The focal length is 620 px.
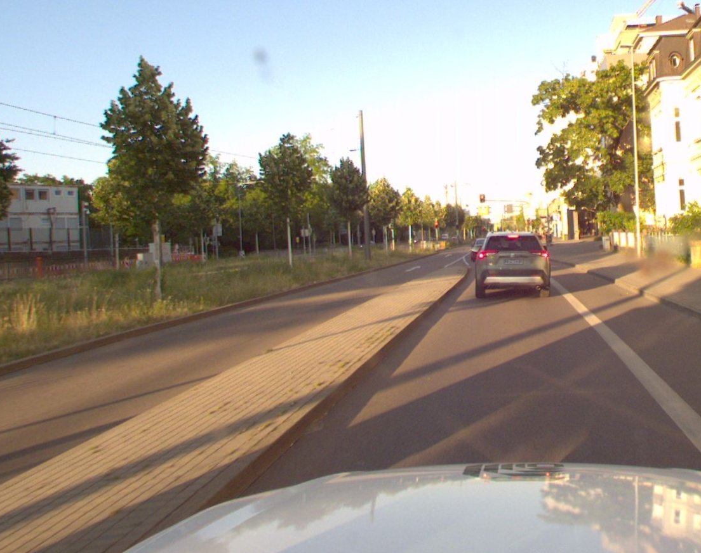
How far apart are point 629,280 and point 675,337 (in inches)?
401

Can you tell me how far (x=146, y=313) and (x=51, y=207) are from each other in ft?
200

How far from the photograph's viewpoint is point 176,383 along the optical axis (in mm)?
8282

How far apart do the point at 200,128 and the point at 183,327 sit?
626 cm

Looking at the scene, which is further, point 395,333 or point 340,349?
point 395,333

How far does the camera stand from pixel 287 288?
20.6 meters

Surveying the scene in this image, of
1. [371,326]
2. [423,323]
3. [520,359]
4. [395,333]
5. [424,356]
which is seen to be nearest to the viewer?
[520,359]

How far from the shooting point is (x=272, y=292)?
19.6 metres

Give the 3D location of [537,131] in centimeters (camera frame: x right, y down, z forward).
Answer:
(1361, -1041, 4264)

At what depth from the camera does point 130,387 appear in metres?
8.21

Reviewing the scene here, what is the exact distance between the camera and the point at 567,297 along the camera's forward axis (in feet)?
48.3

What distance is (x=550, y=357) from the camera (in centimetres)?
737

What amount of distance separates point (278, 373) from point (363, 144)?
34.5 metres

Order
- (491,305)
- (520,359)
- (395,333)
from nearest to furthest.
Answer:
(520,359), (395,333), (491,305)

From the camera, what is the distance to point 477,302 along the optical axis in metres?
14.1

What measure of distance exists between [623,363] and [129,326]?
31.1 ft

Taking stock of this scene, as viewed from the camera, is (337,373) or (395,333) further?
(395,333)

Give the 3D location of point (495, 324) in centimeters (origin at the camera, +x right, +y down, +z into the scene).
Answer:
(255, 84, 1054)

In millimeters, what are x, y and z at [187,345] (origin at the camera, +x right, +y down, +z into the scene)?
(-2472, 1080, 11123)

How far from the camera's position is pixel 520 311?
1227 cm

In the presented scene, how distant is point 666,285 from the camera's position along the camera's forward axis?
14.7m

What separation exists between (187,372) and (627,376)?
18.6 feet

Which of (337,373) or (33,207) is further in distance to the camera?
(33,207)
